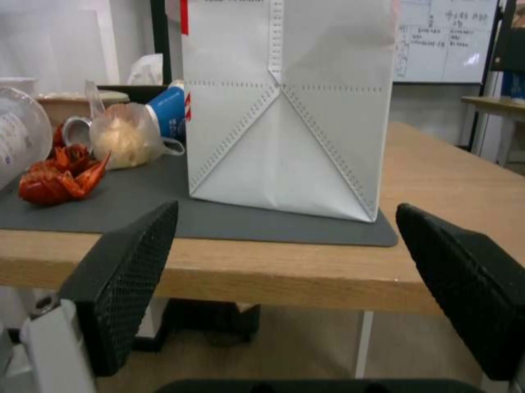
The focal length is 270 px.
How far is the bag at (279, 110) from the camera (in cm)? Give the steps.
Real size ~ 18.3 cm
Edge pixels: (186, 110), (388, 110)
Apparent size = 388 - 186 = 202 px
Distance from the camera = focal length * real size / apparent size = 270 * 18.3 / 202 = 24.5 cm
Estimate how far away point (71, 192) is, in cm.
27.4
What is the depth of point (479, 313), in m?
0.076
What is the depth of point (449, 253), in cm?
8.7
